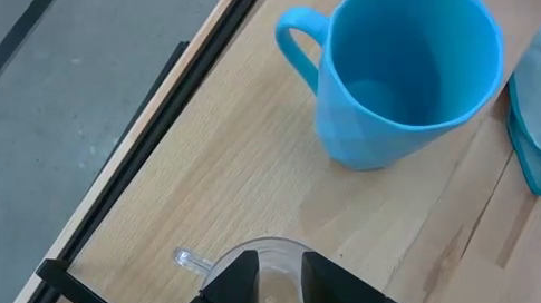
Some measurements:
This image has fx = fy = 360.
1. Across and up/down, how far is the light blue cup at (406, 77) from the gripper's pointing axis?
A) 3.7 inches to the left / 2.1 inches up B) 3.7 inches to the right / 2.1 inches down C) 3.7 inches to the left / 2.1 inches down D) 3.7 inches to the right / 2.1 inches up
D)
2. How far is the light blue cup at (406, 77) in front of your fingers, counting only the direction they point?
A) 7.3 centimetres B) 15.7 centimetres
B)
